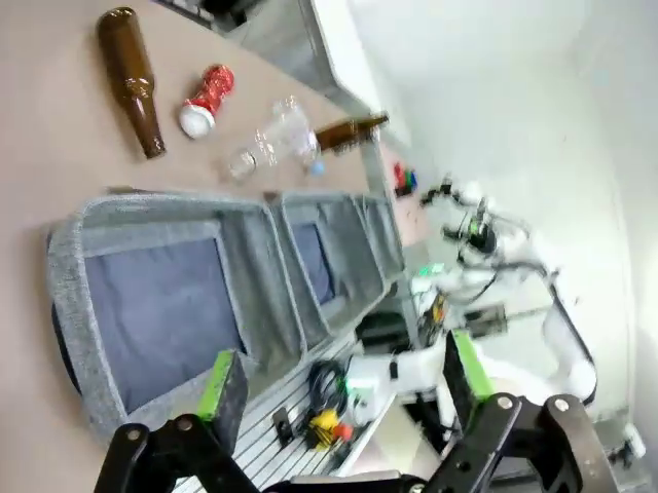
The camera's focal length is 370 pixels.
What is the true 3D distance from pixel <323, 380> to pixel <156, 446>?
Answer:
86.5 centimetres
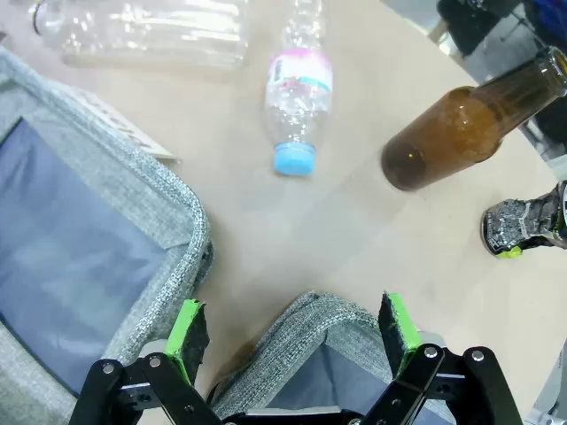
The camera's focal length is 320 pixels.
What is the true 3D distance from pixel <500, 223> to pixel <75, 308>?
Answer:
40.1 centimetres
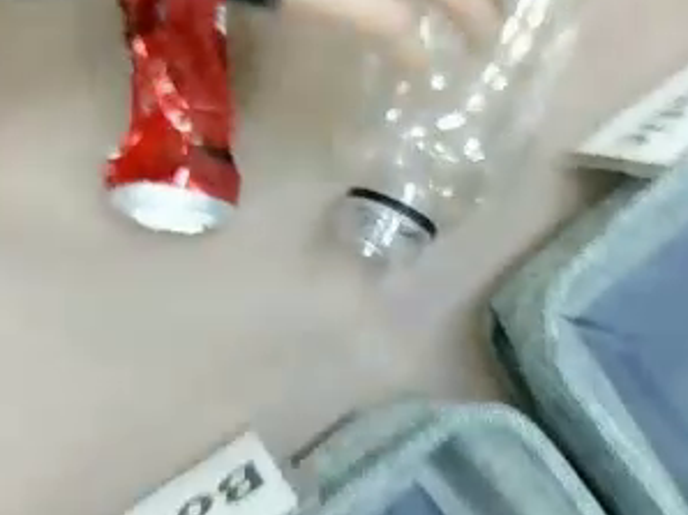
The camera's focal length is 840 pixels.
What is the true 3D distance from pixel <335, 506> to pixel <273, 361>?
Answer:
9.4 centimetres
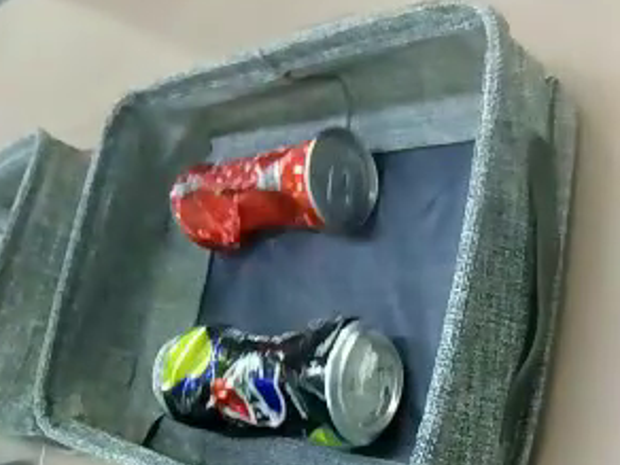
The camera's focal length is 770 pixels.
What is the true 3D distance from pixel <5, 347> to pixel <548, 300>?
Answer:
35.3 centimetres
